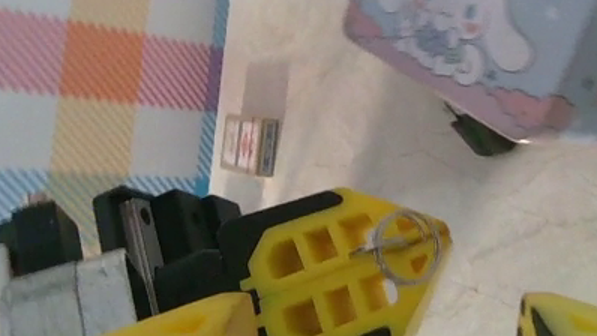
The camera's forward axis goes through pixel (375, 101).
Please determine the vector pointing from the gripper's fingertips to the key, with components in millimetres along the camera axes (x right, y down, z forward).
(1, 10, 86)
